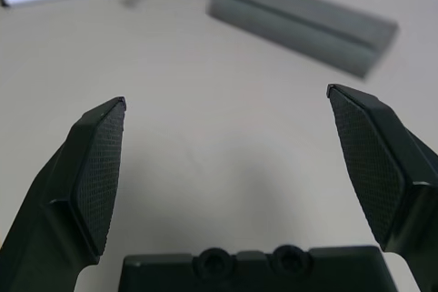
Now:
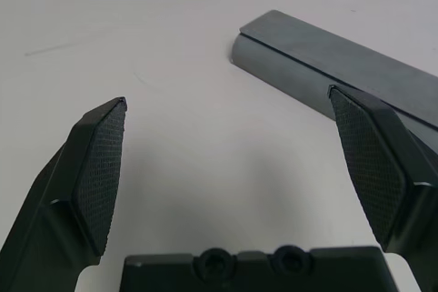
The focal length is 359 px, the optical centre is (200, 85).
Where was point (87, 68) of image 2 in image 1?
[95, 24]
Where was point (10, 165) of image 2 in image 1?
[42, 88]
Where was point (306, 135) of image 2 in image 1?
[271, 64]
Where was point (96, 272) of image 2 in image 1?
hidden
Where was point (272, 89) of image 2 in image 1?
[244, 36]
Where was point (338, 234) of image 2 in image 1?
[293, 122]
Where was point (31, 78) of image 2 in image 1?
[49, 32]
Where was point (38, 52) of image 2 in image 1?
[52, 14]
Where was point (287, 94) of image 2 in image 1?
[256, 38]
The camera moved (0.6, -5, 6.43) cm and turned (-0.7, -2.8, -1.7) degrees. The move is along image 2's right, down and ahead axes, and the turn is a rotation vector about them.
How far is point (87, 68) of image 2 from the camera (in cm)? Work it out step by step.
Same point in image 1: (95, 24)
Lens distortion: small
Without the rotation = (95, 24) rotated by (0.7, 2.8, 1.7) degrees = (115, 17)
Parallax in y = 17 - 68 = -51 px
Pixels from centre = 17 - 85 = -68 px
Depth = (focal length * move down - pixels from centre * move ahead) / parallax = (359 * (-5) - (-68) * 6.43) / (-51) = (-1795 - (-437.24)) / (-51) = -1357.76 / (-51) = 26.6 cm
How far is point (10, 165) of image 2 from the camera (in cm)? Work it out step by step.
Same point in image 1: (42, 88)
Lens distortion: small
Without the rotation = (42, 88) rotated by (0.7, 2.8, 1.7) degrees = (63, 79)
Parallax in y = 79 - 165 = -86 px
Pixels from centre = 79 - 85 = -6 px
Depth = (focal length * move down - pixels from centre * move ahead) / parallax = (359 * (-5) - (-6) * 6.43) / (-86) = (-1795 - (-38.58)) / (-86) = -1756.42 / (-86) = 20.4 cm
